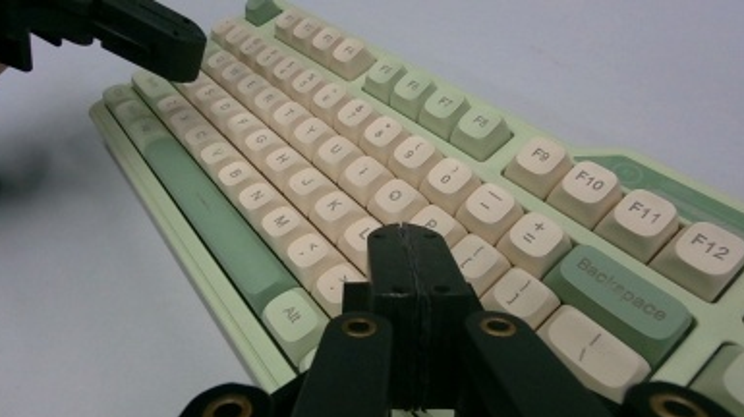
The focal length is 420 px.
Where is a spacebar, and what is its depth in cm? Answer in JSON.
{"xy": [256, 271], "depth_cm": 15.1}
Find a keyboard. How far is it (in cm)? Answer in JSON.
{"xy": [317, 143], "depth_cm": 18.4}
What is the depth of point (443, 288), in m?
0.076
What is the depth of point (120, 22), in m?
0.168
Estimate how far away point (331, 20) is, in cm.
31.4
